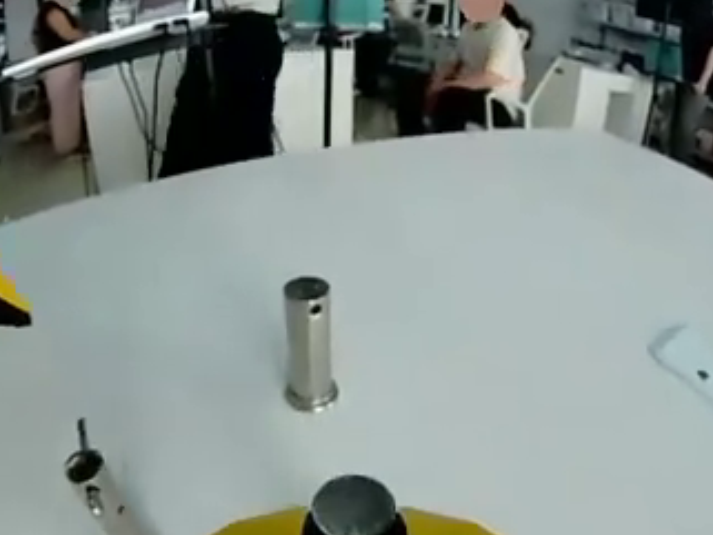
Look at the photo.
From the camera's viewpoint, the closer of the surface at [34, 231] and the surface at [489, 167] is the surface at [34, 231].
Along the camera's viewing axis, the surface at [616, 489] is 18 centimetres out.
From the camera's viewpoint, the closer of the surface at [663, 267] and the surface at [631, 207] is the surface at [663, 267].
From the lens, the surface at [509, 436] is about 21 centimetres away.
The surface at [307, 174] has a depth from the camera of 50 centimetres.
